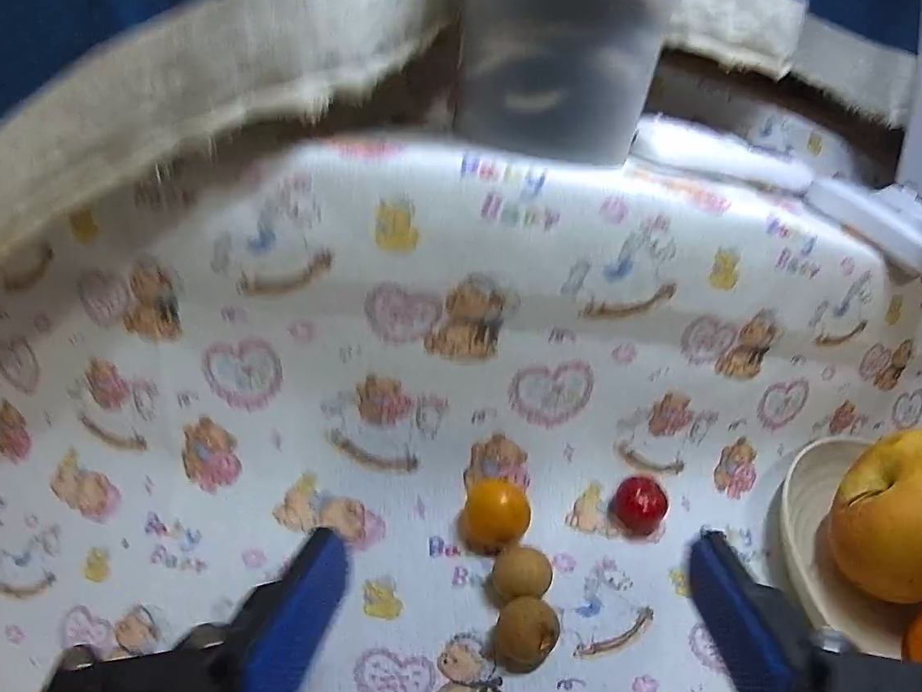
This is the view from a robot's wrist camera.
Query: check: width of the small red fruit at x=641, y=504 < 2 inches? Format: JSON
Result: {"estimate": true}
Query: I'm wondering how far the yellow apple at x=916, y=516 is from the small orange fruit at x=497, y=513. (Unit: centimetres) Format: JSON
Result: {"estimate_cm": 18.3}
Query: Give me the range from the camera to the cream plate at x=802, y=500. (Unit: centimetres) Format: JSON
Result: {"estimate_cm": 24.6}
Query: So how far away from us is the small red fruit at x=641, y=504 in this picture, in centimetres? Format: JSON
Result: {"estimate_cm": 22.0}
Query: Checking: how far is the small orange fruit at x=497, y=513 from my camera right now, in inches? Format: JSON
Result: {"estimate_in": 7.8}
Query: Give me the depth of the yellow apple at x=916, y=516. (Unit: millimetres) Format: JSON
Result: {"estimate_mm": 157}
